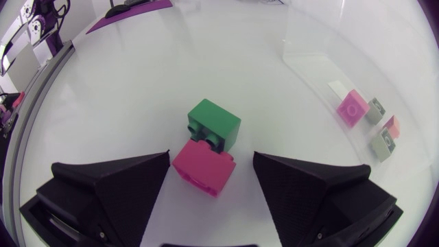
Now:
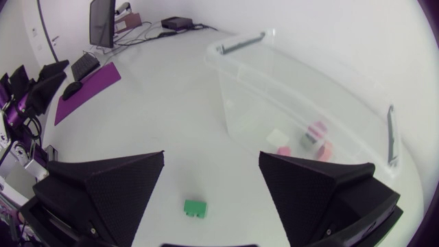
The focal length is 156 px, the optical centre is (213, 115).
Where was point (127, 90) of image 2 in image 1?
[175, 12]
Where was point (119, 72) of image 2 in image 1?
[172, 2]
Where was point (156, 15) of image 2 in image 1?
out of view
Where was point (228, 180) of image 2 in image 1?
[270, 104]
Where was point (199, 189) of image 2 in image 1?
[222, 100]
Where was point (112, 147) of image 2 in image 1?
[132, 44]
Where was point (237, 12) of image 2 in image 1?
out of view
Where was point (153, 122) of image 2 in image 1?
[192, 31]
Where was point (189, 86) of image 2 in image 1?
[245, 20]
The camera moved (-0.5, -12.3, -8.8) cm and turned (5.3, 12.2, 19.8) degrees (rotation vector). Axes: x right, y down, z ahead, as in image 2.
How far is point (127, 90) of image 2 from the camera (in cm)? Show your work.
Same point in image 1: (175, 12)
Lens distortion: too large to triangulate
Depth by eye ≈ 45.4 cm
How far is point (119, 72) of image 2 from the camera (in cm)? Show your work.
Same point in image 1: (172, 2)
Lens distortion: too large to triangulate
Depth by eye ≈ 55.0 cm
